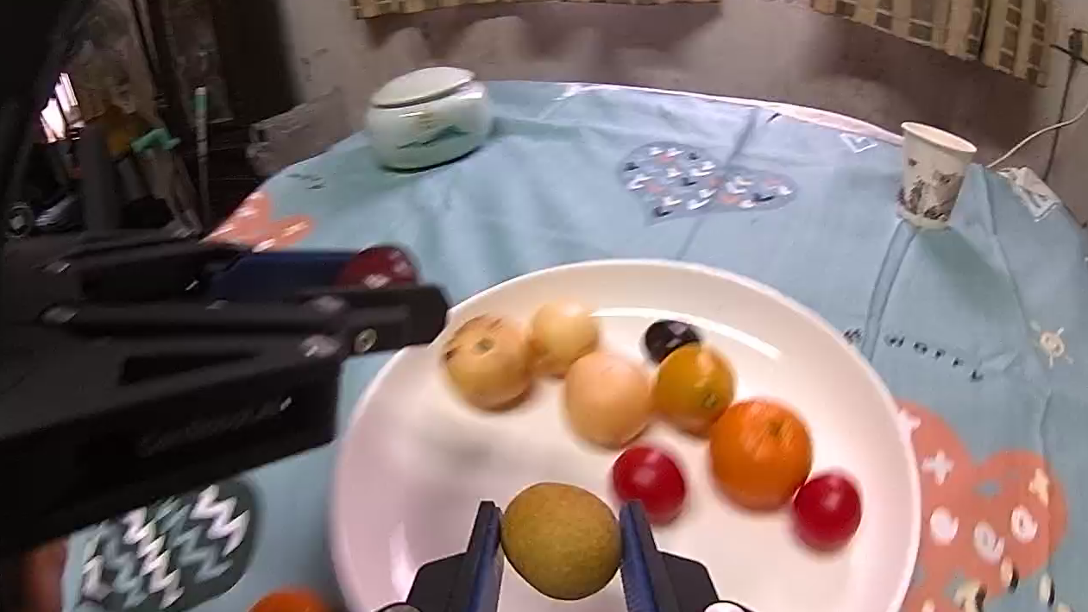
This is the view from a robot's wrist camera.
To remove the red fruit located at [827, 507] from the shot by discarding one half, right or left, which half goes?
right
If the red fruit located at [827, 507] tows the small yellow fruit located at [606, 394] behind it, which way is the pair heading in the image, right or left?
right
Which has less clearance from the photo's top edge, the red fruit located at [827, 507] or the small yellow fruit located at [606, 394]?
the small yellow fruit
